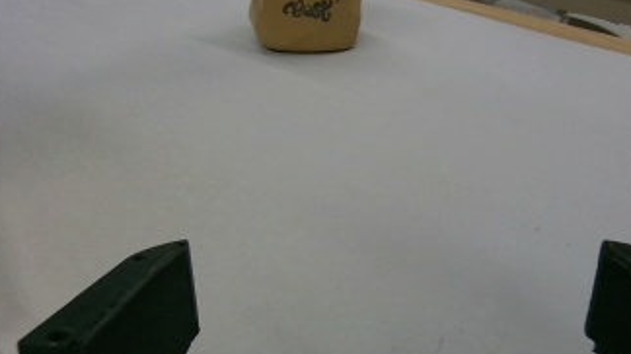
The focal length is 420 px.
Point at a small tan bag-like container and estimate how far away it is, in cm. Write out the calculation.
Location: (302, 22)
Endpoints: (252, 23), (359, 23)
Apparent size = 359 - 252 = 107 px
Real size ≈ 7.5 cm
Depth = focal length * real size / apparent size = 420 * 7.5 / 107 = 29.4 cm
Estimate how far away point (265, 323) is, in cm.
15.5
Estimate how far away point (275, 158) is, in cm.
22.3
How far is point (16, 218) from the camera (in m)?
0.18
